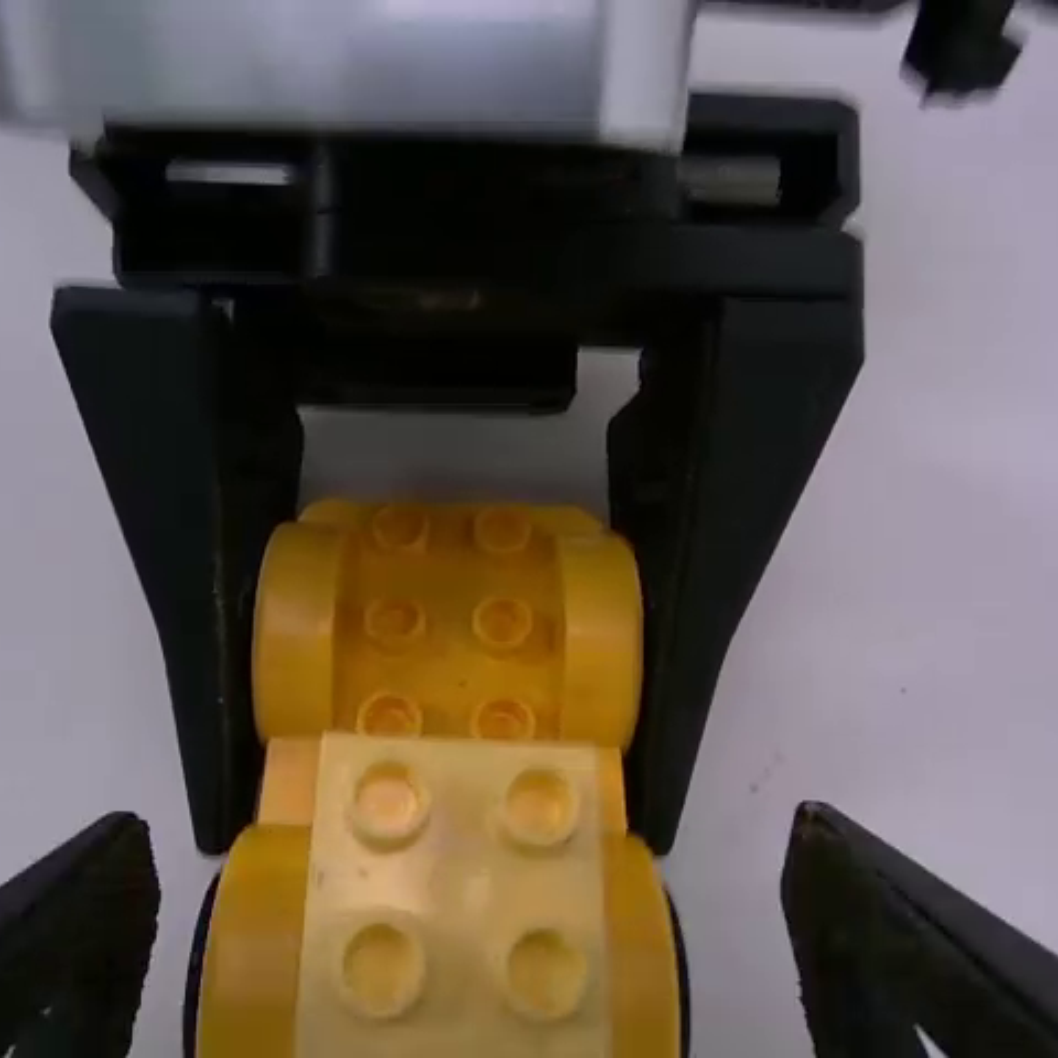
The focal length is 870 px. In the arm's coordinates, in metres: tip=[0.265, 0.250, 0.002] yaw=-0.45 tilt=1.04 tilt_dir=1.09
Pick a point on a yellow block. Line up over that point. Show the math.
Yellow block: at (411, 618)
Going straight down, the gripper lands at: (466, 859)
Gap right in the image ≈ -0.007 m
Gap up in the image ≈ 0.038 m
Image right, in the arm's axes = (cos(yaw), sin(yaw)) = (cos(-0.45), sin(-0.45)) = (0.900, -0.435)
Image up, in the arm's axes = (-sin(yaw), cos(yaw)) = (0.435, 0.900)
Move = gap right × image right + gap up × image up = -0.007 × (0.900, -0.435) + 0.038 × (0.435, 0.900) = (0.010, 0.037) m
Target = tip + move = (0.265, 0.250) + (0.010, 0.037) = (0.275, 0.287) m
Distance to move = √(0.010² + 0.037²) = 0.038 m
Lined up already (within 0.02 m)? 0.038 ≥ 0.02, so no
